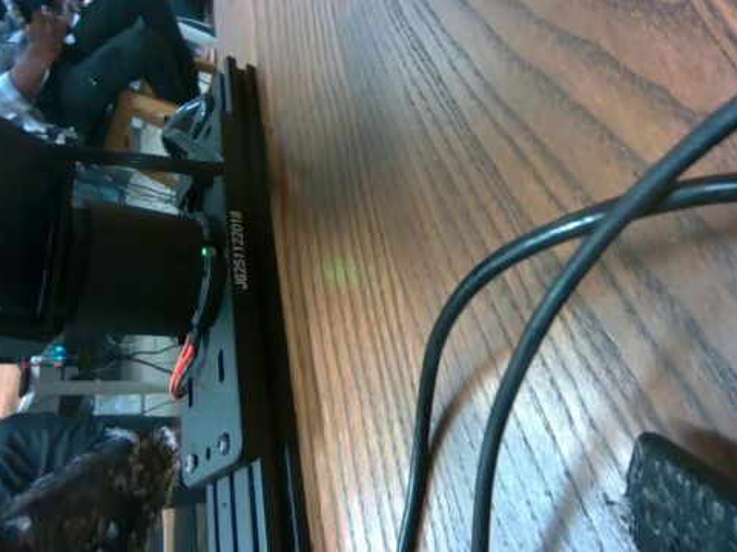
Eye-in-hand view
Q: How far is point (168, 226) from where the picture was taken? Answer in centimeters.
A: 24.1 centimetres
Q: Which is the far one, point (266, 381) or point (131, 486)?
A: point (266, 381)
Q: Let me know the depth of point (307, 405). Answer in centimeters.
A: 22.3 centimetres
Q: I want to know how far point (300, 496) is from the camera. Answer in centimeters.
A: 21.4 centimetres
